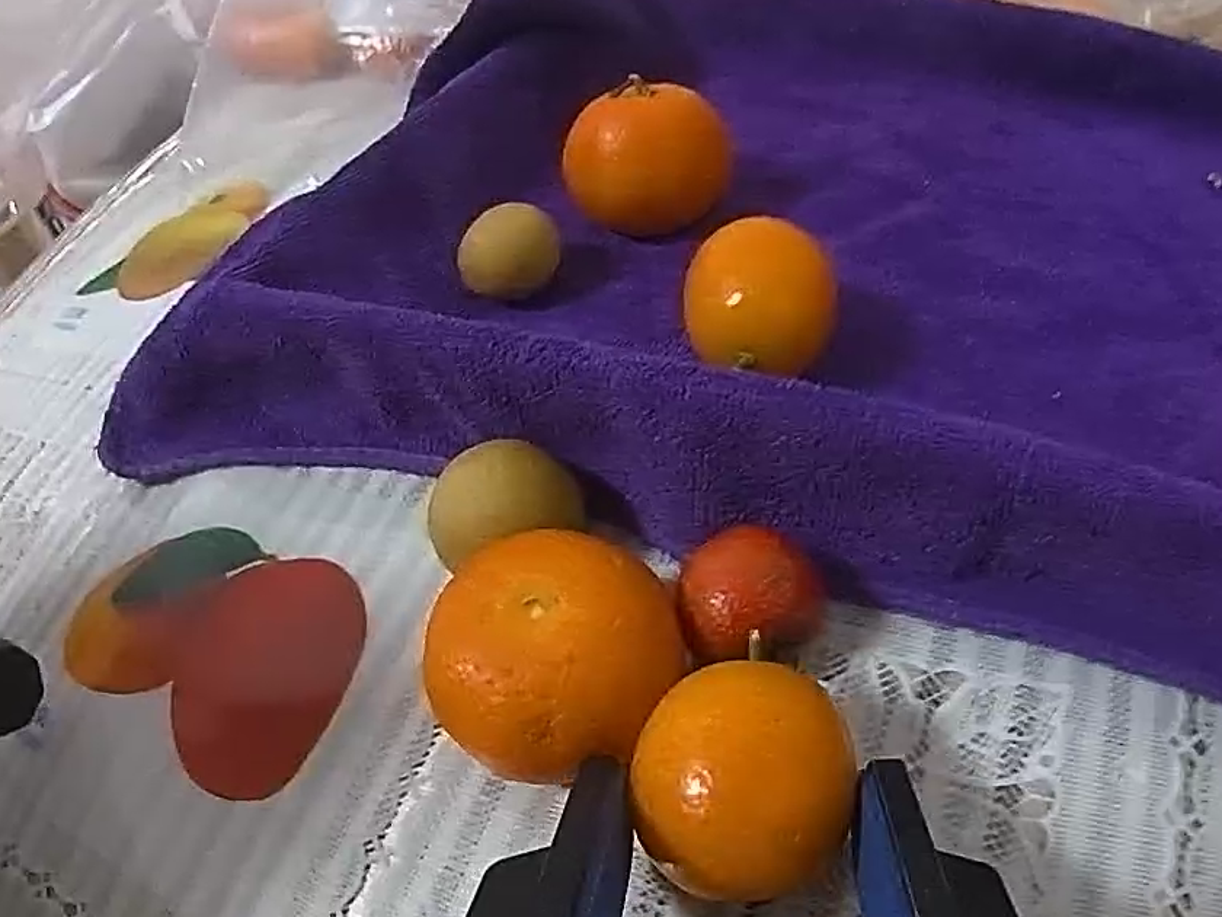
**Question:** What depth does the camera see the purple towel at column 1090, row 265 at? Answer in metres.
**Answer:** 0.20 metres

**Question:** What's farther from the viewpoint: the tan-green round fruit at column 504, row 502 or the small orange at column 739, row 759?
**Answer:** the tan-green round fruit

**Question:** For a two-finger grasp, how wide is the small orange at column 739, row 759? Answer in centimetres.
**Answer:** 3 centimetres

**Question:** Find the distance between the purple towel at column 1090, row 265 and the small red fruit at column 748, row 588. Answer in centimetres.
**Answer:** 13 centimetres

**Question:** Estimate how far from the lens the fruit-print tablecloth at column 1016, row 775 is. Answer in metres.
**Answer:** 0.13 metres

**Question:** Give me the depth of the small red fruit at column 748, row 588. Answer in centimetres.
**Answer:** 13 centimetres

